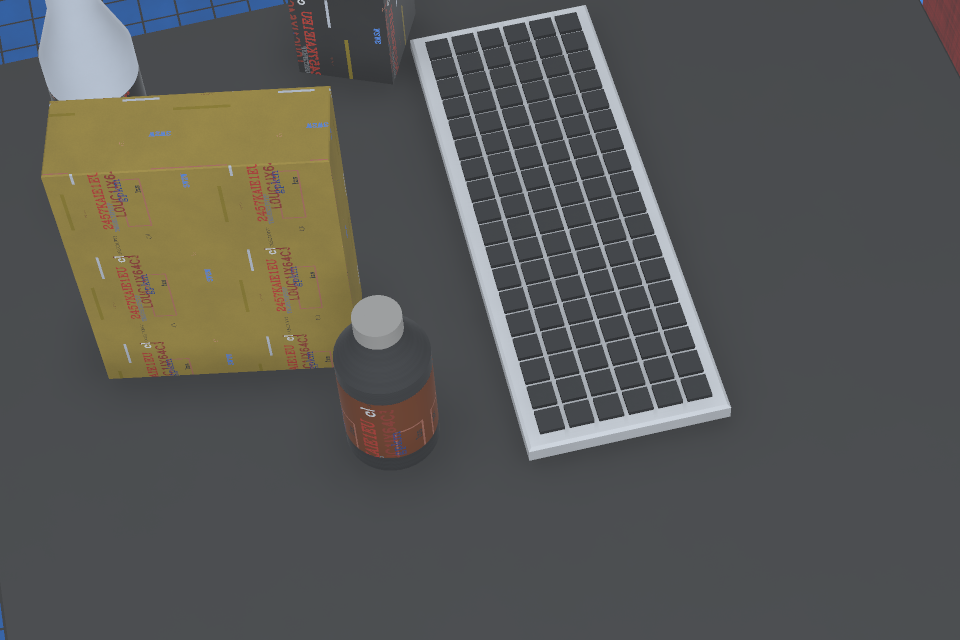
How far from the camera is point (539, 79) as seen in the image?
4.818ft

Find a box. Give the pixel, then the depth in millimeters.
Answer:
(205, 228), 1230 millimeters

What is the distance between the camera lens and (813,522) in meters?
1.271

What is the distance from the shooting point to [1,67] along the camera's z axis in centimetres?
151.8

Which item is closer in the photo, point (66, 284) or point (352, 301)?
point (352, 301)

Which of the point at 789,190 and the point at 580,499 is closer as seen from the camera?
the point at 580,499

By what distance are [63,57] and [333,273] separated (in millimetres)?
223

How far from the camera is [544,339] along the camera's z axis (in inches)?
52.64

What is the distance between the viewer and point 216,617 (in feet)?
4.105

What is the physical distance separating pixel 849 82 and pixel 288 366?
1.473 ft

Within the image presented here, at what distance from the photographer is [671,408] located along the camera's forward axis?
130.6 centimetres

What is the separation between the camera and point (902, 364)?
1.334 m

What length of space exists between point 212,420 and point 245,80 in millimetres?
289

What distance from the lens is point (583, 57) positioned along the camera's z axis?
1.476m

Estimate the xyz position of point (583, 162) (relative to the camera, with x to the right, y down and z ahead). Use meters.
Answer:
(0.070, -0.107, 1.420)

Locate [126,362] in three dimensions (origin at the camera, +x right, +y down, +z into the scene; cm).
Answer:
(-22.6, 2.7, 133.9)

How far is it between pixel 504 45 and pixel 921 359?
1.237 ft

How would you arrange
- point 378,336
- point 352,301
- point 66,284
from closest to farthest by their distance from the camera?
point 378,336, point 352,301, point 66,284
